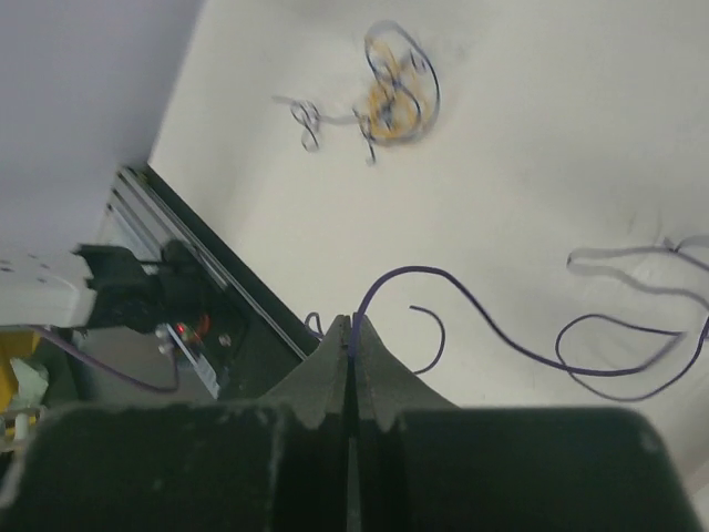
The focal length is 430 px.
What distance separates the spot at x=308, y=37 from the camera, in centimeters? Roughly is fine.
47
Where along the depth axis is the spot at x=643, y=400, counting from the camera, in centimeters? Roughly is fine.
27
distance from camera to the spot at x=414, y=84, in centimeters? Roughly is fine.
39
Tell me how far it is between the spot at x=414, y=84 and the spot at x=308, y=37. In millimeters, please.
162
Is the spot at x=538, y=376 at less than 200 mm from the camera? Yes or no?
No
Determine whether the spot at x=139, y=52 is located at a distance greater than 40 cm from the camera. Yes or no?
Yes
